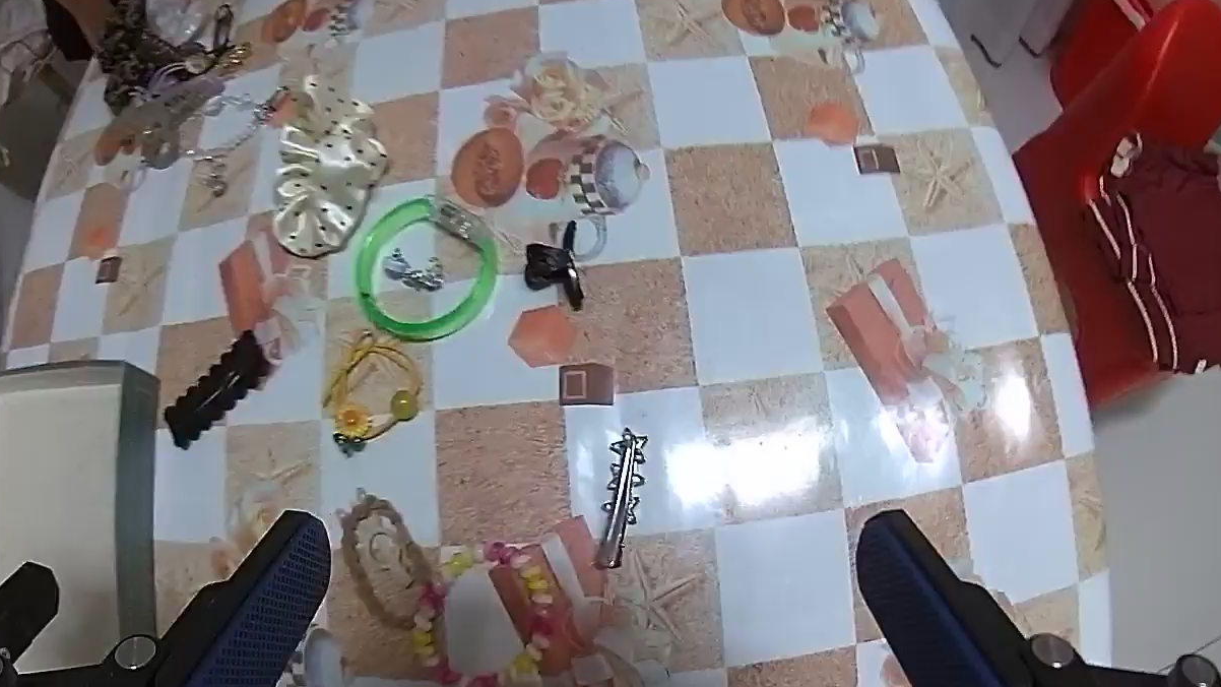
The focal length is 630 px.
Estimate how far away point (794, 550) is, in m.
0.264
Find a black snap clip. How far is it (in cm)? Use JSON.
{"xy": [217, 394], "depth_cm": 30.6}
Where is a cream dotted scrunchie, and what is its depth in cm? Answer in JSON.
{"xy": [324, 176], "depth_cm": 30.5}
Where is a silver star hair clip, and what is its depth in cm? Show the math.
Pixel: (624, 496)
Opposite edges: (614, 569), (631, 429)
Span in pixels = sqrt((631 - 614)**2 + (569 - 429)**2) = 141 px
True span ~ 6.5 cm
Depth = focal length * true span / span in pixels = 630 * 6.5 / 141 = 29.0 cm
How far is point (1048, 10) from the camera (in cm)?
84.5
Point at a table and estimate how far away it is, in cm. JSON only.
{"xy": [812, 277], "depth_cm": 30.2}
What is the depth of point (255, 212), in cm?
34.5
